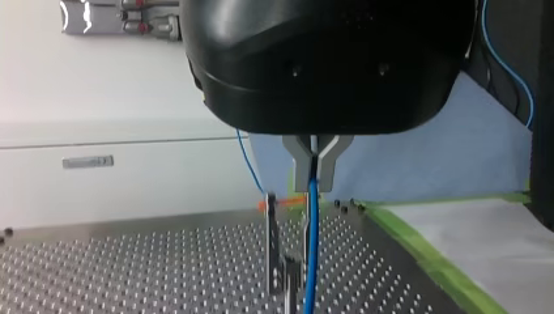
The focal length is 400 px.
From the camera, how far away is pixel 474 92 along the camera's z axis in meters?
1.073

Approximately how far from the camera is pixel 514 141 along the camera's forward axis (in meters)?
0.927

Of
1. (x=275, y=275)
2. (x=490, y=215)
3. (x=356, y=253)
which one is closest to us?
(x=275, y=275)

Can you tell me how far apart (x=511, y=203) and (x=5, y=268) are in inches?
30.88

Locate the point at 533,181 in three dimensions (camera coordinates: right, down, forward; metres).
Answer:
(0.458, 0.021, 0.723)

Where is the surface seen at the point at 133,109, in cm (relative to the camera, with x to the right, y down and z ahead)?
(-47.0, -19.2, 126.9)

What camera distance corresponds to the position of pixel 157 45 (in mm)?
1247

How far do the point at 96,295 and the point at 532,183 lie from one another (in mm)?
729

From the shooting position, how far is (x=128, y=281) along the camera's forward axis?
44.7cm

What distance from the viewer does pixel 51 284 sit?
1.442 feet

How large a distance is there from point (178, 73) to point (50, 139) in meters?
0.442

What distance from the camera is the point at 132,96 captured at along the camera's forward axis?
4.132 ft

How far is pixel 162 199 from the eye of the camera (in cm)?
107.1

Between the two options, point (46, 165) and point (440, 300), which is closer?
point (440, 300)

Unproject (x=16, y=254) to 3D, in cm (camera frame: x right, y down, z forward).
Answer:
(-33.6, 10.8, 50.4)

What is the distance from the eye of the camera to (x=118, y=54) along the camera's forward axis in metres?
1.225

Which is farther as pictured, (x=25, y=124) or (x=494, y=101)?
(x=25, y=124)

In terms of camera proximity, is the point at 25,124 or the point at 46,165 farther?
the point at 25,124

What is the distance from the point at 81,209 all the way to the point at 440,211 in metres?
0.864

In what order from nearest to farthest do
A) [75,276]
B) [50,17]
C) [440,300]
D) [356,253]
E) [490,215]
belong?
1. [440,300]
2. [75,276]
3. [356,253]
4. [490,215]
5. [50,17]

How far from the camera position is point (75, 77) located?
1208mm

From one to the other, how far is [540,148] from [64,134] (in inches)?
42.66

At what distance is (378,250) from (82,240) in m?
0.398
